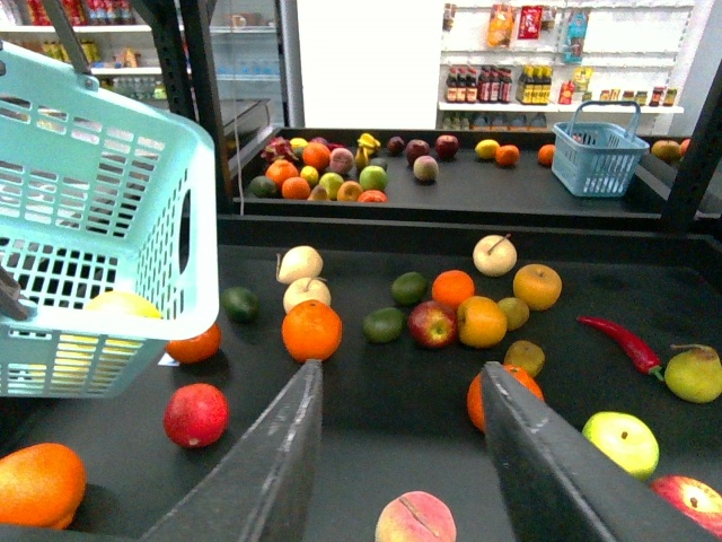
Of the two, the red apple seen at x=431, y=323 and the small blue basket seen at x=600, y=153, which one is farther back? the small blue basket
Is the width of the red apple seen at x=431, y=323 above 40 mm? Answer yes or no. yes
Give the depth of the red chili seen at x=619, y=340 relative to the camera. (in mm) about 760 mm
Need depth of the pear seen at x=694, y=374 from the camera. (in mm) about 625 mm
